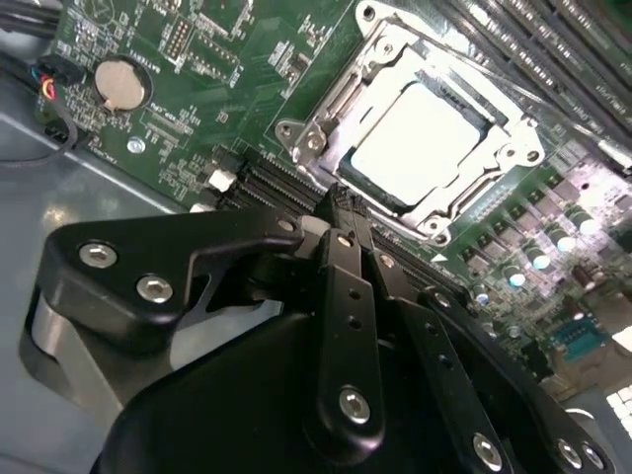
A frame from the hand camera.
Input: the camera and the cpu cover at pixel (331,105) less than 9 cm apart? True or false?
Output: False
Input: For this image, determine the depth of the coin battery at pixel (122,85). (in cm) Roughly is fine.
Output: 16 cm
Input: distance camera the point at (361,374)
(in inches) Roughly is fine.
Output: 3 in
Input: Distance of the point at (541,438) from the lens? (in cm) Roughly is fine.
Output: 8 cm
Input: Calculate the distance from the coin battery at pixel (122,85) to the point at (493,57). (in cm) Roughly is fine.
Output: 15 cm
